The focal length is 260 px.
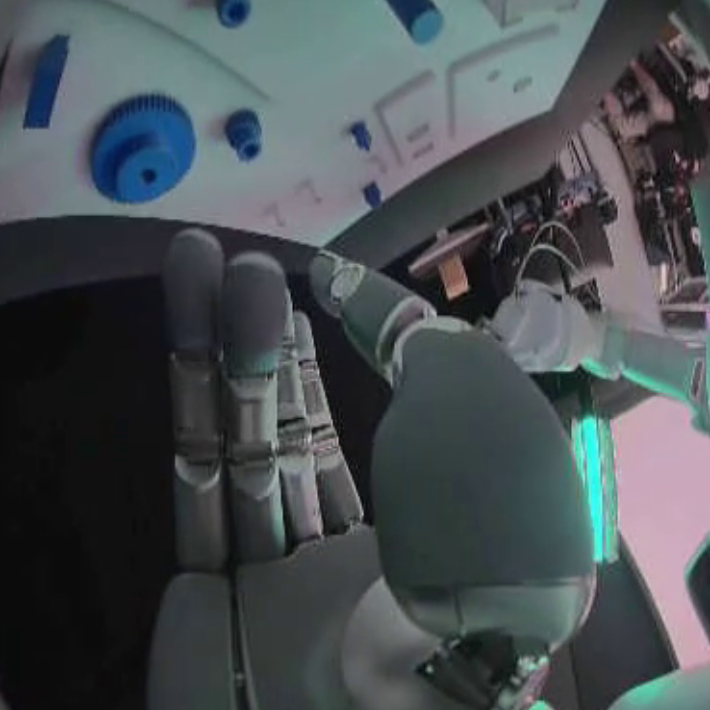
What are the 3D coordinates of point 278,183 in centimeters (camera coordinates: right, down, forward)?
(-6.9, -12.3, 21.1)

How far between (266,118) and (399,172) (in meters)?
0.194

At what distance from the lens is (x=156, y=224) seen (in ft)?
0.541

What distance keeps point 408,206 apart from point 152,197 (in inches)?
14.90

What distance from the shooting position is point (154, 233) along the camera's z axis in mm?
173

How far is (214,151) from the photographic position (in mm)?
141

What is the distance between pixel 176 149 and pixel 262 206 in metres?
0.126

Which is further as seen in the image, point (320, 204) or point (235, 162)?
point (320, 204)

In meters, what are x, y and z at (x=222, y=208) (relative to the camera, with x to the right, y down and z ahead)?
(-0.116, -0.103, 0.200)

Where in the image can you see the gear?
(143, 149)

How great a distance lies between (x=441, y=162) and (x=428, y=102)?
137 millimetres

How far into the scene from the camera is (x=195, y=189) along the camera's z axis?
0.529 ft

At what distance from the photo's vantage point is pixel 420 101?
0.175 m

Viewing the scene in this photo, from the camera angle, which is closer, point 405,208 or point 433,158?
point 433,158

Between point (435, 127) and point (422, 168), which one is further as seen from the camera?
point (422, 168)

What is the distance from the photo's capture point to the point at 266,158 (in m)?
0.176

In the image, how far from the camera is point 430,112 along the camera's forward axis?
0.633 ft

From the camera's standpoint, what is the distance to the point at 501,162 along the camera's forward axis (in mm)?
368
